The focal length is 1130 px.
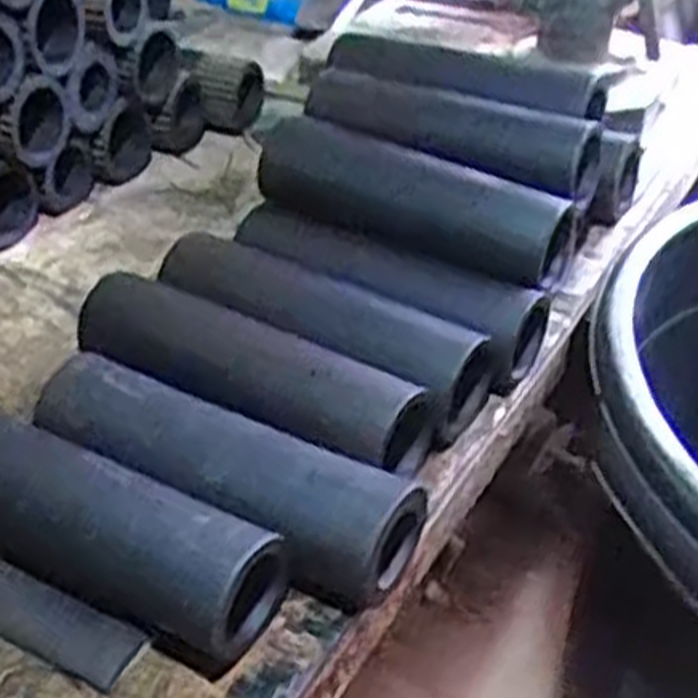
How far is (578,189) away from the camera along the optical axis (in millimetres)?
668

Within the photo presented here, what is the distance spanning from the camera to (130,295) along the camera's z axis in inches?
22.24

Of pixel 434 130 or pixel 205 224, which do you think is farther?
pixel 205 224

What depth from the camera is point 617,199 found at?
72.2 cm

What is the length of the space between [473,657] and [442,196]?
0.62 metres

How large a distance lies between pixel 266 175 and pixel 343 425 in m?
0.20

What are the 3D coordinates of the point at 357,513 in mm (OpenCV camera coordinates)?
(4, 68, 468)

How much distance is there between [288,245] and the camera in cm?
61.1

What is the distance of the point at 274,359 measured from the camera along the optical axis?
0.53m

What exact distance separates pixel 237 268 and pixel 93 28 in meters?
0.21

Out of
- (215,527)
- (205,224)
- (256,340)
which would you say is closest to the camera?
(215,527)

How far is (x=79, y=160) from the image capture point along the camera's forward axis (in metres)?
0.74

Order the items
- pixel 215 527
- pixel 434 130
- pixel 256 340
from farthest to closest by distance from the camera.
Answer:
pixel 434 130 → pixel 256 340 → pixel 215 527

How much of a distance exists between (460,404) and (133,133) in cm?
34.9

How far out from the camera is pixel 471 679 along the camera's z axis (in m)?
1.07

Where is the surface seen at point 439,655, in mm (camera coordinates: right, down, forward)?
(88, 299, 1089)

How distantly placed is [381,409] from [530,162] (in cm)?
21.7

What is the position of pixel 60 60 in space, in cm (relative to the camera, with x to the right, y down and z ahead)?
(-17.3, -17.3, 68.6)

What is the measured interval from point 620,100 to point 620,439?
359 millimetres

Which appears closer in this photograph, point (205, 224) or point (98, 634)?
point (98, 634)

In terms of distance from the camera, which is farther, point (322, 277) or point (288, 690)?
point (322, 277)

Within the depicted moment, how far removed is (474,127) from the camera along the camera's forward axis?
0.65 metres

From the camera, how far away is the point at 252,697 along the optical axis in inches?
17.47
